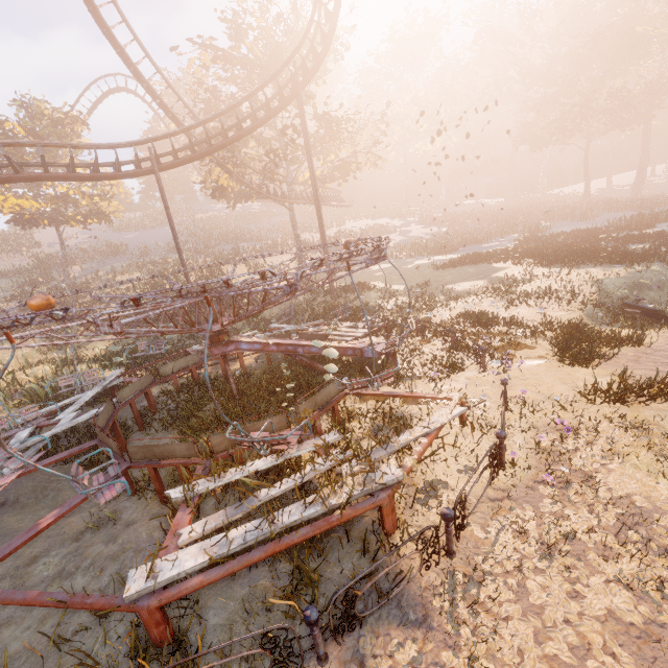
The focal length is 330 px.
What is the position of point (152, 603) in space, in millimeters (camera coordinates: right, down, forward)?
(-2100, 3129, 3873)

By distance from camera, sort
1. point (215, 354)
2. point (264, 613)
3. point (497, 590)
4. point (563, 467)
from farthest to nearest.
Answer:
point (215, 354), point (563, 467), point (264, 613), point (497, 590)

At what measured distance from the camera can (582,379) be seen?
8062mm

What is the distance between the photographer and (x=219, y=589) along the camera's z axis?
463cm

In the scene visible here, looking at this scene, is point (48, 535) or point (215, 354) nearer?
point (48, 535)

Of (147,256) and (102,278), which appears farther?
(147,256)

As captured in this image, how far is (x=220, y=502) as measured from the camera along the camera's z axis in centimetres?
618

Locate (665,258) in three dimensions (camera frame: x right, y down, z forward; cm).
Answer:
(1448, -331, 1459)

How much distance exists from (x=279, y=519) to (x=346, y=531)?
3.39 feet

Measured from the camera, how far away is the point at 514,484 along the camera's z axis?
17.8 ft

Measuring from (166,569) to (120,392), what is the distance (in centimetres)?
704

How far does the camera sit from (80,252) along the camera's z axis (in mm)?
44594

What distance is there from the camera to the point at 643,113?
4412cm

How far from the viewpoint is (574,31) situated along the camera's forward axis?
42.2 meters

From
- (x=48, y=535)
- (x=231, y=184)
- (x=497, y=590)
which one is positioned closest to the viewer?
(x=497, y=590)

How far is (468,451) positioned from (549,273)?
14.3m

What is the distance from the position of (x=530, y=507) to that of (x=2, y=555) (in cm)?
785

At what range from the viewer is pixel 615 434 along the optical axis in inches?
238

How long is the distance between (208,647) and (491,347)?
1012 cm

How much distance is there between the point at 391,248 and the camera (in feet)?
112

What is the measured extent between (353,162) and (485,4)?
53.8 metres

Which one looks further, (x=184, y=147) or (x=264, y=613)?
(x=184, y=147)

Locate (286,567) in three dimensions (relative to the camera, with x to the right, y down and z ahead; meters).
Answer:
(-0.69, 3.38, 4.84)
